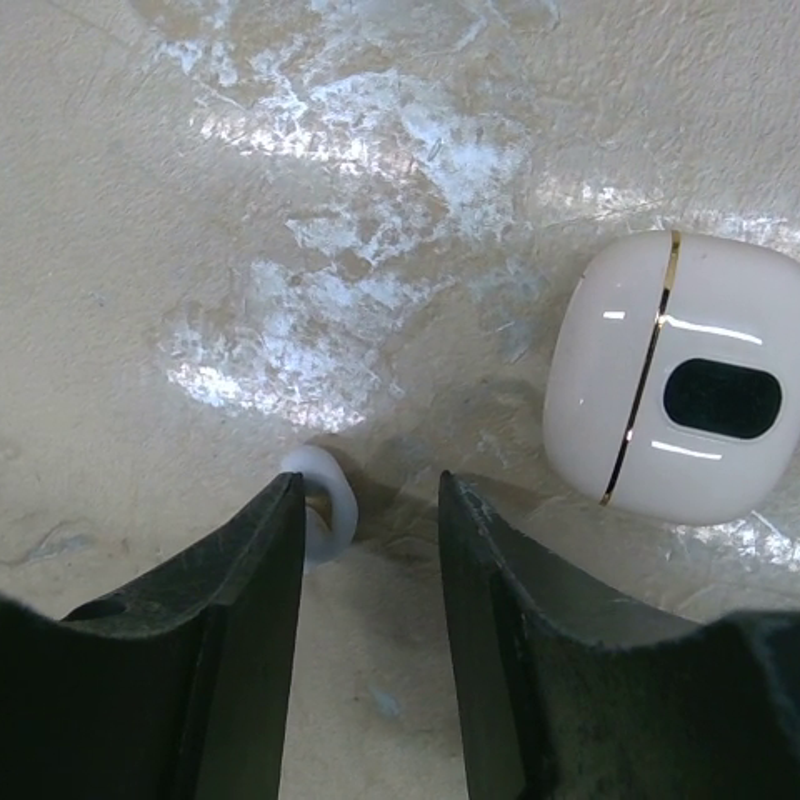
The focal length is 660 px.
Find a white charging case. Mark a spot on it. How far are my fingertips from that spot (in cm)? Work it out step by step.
Where the fingertips would meet: at (372, 489), depth: about 14.9 cm
White charging case: at (689, 357), depth: about 11.2 cm
Forward = object depth - fingertip depth = 11.2 - 14.9 = -3.7 cm
Right of the fingertips: about 5.5 cm
Down from the fingertips: about -2.7 cm
Distance = sqrt(forward^2 + right^2 + down^2) = sqrt((-3.7)^2 + 5.5^2 + (-2.7)^2) = 7.2 cm
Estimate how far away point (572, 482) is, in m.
0.13
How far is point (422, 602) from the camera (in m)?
0.16
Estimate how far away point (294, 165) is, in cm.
14.8
